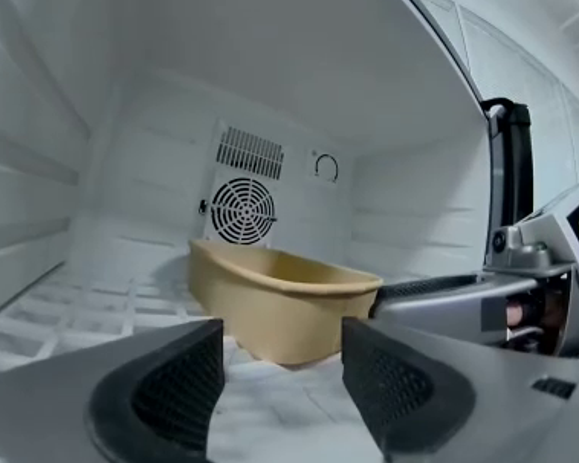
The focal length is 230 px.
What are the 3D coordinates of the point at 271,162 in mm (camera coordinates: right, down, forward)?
(-24, -90, 293)

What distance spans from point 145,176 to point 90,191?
58 mm

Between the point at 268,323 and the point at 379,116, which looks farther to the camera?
the point at 379,116

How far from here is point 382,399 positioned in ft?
0.226

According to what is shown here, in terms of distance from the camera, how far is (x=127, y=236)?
0.686 feet

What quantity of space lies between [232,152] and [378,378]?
0.260 m

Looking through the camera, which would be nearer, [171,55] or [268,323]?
[268,323]

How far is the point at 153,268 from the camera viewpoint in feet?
0.745

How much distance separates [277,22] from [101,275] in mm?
283

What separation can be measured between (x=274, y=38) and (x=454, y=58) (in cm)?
15.9

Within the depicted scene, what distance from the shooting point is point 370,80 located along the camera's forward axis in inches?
7.38

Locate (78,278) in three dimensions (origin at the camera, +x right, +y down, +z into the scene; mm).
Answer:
(-197, 49, 170)

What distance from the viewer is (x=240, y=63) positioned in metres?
0.190

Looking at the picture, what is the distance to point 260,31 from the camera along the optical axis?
0.146m

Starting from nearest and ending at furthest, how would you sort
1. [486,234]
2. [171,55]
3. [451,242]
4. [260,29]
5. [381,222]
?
[260,29] → [171,55] → [486,234] → [451,242] → [381,222]

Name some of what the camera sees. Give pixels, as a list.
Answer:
- white grid shelf (81, 312)

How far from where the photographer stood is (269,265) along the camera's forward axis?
19.4cm

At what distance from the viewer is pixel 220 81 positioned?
0.223 meters
